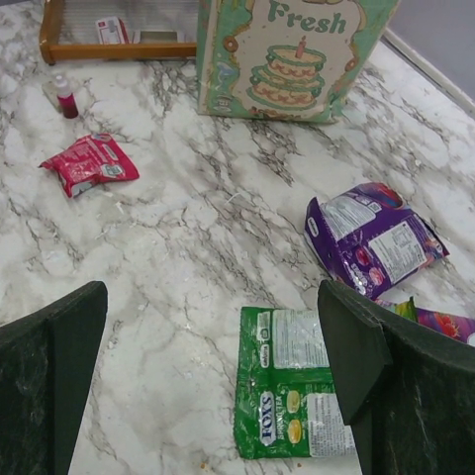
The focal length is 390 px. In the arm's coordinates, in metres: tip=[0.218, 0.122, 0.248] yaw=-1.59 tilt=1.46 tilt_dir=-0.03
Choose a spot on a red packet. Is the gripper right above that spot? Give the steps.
Red packet: at (93, 160)
Where the gripper would land: (202, 404)
Offset right in the image: about -0.135 m
Offset up in the image: about 0.267 m
Image right, in the arm's axes = (cos(yaw), sin(yaw)) = (cos(-1.59), sin(-1.59)) = (-0.019, -1.000)
Image up, in the arm's axes = (-sin(yaw), cos(yaw)) = (1.000, -0.019)
Move = offset right * image right + offset up * image up = -0.135 * (-0.019, -1.000) + 0.267 * (1.000, -0.019) = (0.270, 0.130) m
Goal = tip + move = (0.218, 0.122) + (0.270, 0.130) = (0.488, 0.252) m
Distance to move = sqrt(0.270^2 + 0.130^2) = 0.300 m
Lined up (within 0.02 m)? 0.300 >= 0.02, so no
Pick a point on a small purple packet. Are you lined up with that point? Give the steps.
Small purple packet: at (365, 237)
Where the gripper would land: (202, 404)
Offset right in the image: about 0.164 m
Offset up in the image: about 0.152 m
Image right, in the arm's axes = (cos(yaw), sin(yaw)) = (cos(-1.59), sin(-1.59)) = (-0.019, -1.000)
Image up, in the arm's axes = (-sin(yaw), cos(yaw)) = (1.000, -0.019)
Move = offset right * image right + offset up * image up = 0.164 * (-0.019, -1.000) + 0.152 * (1.000, -0.019) = (0.149, -0.167) m
Goal = tip + move = (0.218, 0.122) + (0.149, -0.167) = (0.367, -0.045) m
Distance to move = sqrt(0.149^2 + (-0.167)^2) = 0.224 m
Lined up (within 0.02 m)? 0.224 >= 0.02, so no
